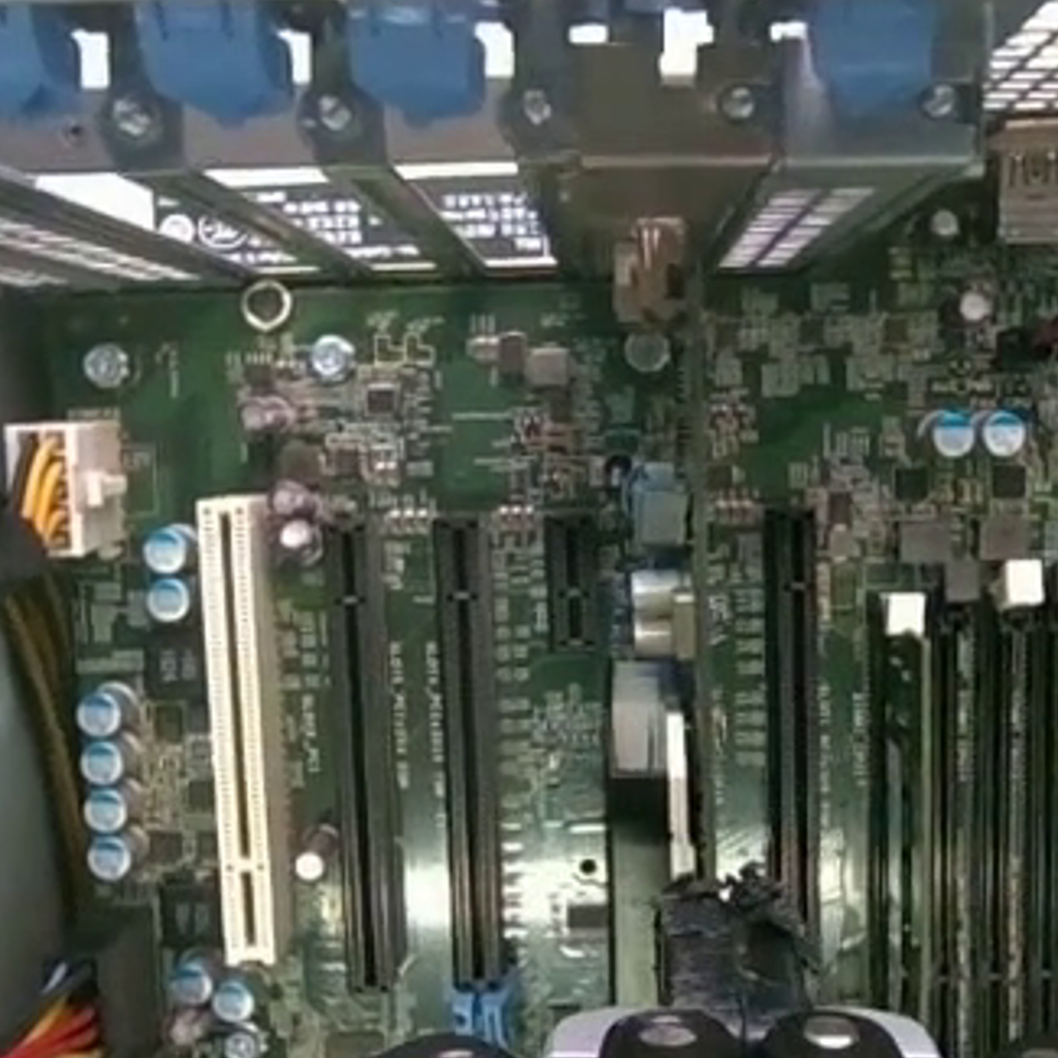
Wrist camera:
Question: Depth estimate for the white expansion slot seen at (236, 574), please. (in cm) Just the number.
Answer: 22.9

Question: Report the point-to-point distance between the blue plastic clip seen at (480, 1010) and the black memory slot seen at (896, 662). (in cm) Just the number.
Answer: 10.3

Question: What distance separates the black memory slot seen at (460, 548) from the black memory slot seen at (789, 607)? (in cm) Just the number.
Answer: 6.2

